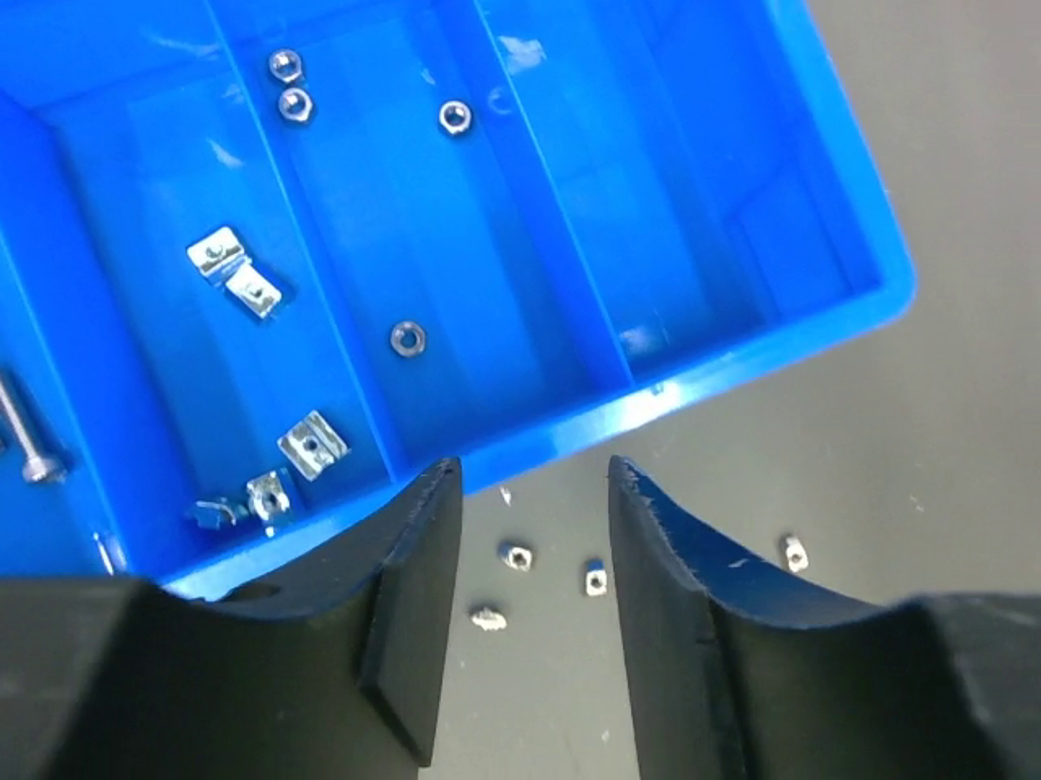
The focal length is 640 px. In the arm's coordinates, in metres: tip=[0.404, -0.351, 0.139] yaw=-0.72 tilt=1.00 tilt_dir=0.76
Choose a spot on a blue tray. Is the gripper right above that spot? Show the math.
Blue tray: at (656, 223)
Spot straight below the gripper: (520, 472)
Gap right in the image ≈ 0.066 m
Gap up in the image ≈ 0.104 m
Image right, in the arm's axes = (cos(yaw), sin(yaw)) = (cos(-0.72), sin(-0.72)) = (0.752, -0.659)
Image up, in the arm's axes = (-sin(yaw), cos(yaw)) = (0.659, 0.752)
Move = gap right × image right + gap up × image up = 0.066 × (0.752, -0.659) + 0.104 × (0.659, 0.752) = (0.118, 0.035) m
New position = tip + move = (0.404, -0.351) + (0.118, 0.035) = (0.522, -0.316) m
Distance to move = √(0.118² + 0.035²) = 0.123 m
Lined up (within 0.02 m)? 0.123 ≥ 0.02, so no
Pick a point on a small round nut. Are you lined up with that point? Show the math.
Small round nut: at (457, 117)
Spot straight below the gripper: (520, 472)
Gap right in the image ≈ -0.019 m
Gap up in the image ≈ 0.147 m
Image right, in the arm's axes = (cos(yaw), sin(yaw)) = (cos(-0.72), sin(-0.72)) = (0.752, -0.659)
Image up, in the arm's axes = (-sin(yaw), cos(yaw)) = (0.659, 0.752)
Move = gap right × image right + gap up × image up = -0.019 × (0.752, -0.659) + 0.147 × (0.659, 0.752) = (0.083, 0.123) m
New position = tip + move = (0.404, -0.351) + (0.083, 0.123) = (0.487, -0.228) m
Distance to move = √(0.083² + 0.123²) = 0.148 m
Lined up (within 0.02 m)? 0.148 ≥ 0.02, so no
